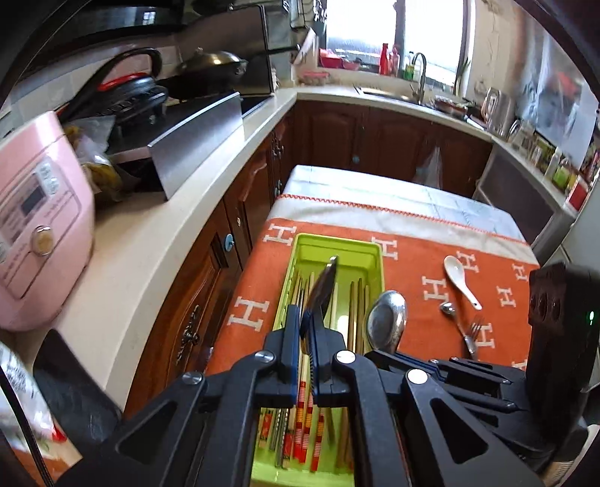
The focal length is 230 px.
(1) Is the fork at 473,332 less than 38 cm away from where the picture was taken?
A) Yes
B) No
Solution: A)
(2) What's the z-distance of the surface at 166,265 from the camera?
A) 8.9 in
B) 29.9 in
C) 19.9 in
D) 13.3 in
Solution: A)
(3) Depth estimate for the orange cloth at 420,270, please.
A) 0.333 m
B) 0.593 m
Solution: A)
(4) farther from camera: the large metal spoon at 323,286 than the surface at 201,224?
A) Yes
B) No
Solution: B)
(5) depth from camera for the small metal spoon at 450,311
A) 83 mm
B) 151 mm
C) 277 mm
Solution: C)
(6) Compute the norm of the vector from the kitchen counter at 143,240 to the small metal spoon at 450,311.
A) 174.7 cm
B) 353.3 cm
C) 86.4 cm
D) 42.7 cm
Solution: D)
